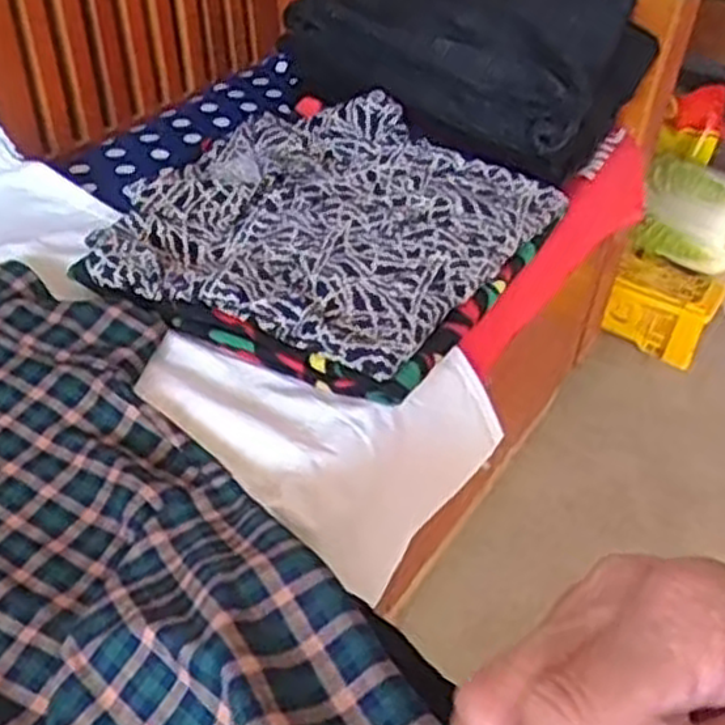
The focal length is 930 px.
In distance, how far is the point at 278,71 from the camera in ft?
3.790

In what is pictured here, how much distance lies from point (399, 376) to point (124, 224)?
0.293m

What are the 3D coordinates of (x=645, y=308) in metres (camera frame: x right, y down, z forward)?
(0.403, -0.078, 1.364)

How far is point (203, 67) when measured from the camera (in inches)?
43.90

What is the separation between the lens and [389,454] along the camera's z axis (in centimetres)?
66.0

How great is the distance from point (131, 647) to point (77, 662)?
0.031 m

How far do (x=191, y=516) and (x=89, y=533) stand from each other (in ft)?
0.210

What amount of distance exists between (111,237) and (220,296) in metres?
0.120

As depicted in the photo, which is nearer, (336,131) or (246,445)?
(246,445)

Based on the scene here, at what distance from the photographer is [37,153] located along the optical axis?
92.3 centimetres

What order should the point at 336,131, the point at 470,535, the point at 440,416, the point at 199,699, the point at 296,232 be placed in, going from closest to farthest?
the point at 199,699, the point at 440,416, the point at 296,232, the point at 336,131, the point at 470,535

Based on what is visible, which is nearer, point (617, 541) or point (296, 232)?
point (296, 232)

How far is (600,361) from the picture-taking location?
52.25 inches

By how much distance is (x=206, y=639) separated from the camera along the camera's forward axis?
0.429 m

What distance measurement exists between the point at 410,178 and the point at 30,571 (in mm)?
500

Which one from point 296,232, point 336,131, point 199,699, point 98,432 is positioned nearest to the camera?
point 199,699

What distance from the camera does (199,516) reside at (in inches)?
21.75

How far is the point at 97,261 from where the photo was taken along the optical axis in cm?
74.3

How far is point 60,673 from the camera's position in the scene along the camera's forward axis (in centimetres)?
46.1

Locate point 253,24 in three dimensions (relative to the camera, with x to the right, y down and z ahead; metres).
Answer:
(-0.139, -0.431, 1.168)

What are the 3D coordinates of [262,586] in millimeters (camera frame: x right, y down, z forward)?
(-49, 110, 459)

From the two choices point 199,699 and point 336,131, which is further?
point 336,131

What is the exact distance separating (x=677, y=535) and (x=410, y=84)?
60.3cm
